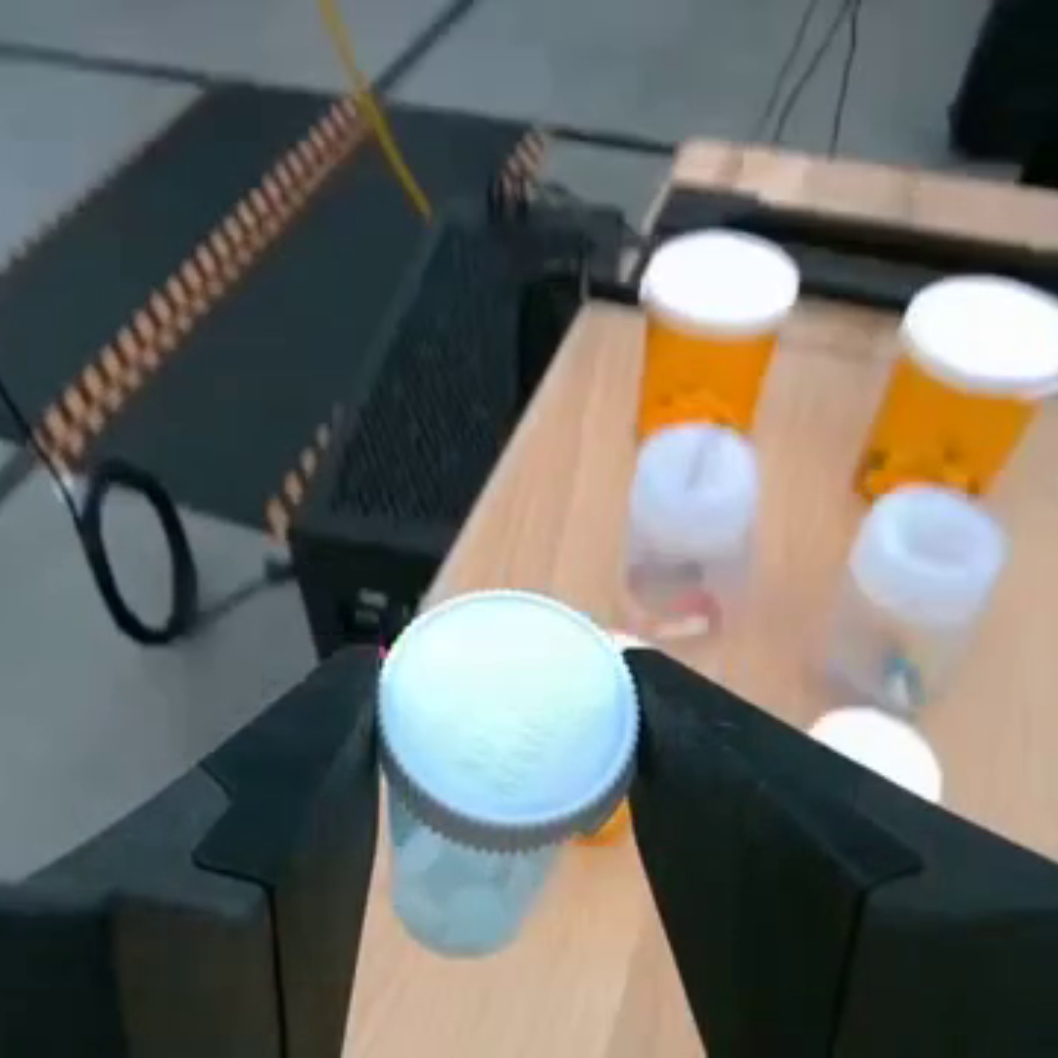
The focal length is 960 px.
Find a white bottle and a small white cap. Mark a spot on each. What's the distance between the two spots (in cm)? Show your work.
White bottle: pixel (692, 480), depth ≈ 24.5 cm
Small white cap: pixel (994, 333), depth ≈ 26.3 cm
Gap in the image plane ≈ 10.0 cm
Depth gap = 26.3 − 24.5 = 1.8 cm
Straight-line distance = √(gap in the image plane² + depth gap²) = √(10.0² + 1.8²) = 10.2 cm
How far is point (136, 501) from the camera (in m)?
1.647
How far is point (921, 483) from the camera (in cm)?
29.6
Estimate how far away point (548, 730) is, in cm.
9.1
